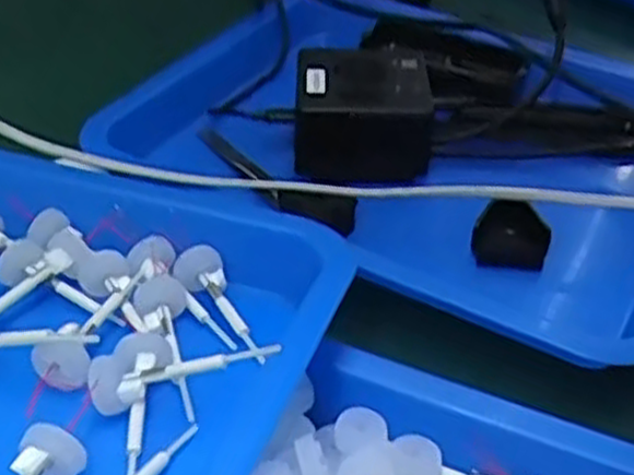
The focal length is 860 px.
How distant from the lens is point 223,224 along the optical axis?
0.38 meters

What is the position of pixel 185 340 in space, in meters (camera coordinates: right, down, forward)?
(-0.054, 0.042, 0.353)

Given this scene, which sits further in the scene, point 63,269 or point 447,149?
point 447,149

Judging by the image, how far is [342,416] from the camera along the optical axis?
0.34 metres

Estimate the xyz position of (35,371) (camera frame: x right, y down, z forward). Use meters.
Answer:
(-0.103, 0.049, 0.317)

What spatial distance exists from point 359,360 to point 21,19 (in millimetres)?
538

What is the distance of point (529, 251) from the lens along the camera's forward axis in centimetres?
44.4

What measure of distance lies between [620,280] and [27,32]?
1.795ft

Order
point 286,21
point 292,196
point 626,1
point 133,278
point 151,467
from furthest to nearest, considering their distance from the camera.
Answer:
point 626,1, point 286,21, point 292,196, point 133,278, point 151,467

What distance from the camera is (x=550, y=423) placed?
329 millimetres

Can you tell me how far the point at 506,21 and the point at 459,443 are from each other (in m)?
0.35

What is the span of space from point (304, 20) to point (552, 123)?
19.3cm

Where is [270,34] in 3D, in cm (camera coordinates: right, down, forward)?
(-3.2, -14.2, 60.4)

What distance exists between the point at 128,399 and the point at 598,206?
0.26m

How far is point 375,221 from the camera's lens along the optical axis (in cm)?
44.5

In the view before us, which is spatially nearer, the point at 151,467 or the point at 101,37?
the point at 151,467

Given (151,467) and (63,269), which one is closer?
(151,467)

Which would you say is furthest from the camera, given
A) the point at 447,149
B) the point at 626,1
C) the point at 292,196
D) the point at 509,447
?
the point at 626,1

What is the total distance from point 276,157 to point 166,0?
271 millimetres

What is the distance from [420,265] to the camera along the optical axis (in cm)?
45.3

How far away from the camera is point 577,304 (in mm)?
470

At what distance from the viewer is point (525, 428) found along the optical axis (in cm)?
32.8

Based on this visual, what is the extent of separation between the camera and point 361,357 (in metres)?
0.35
